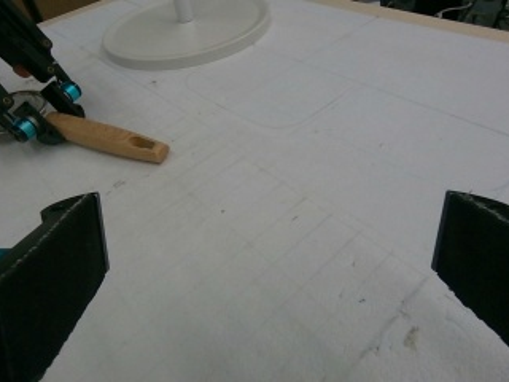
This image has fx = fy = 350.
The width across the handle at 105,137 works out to 2 centimetres.
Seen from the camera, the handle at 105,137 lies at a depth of 27 centimetres.
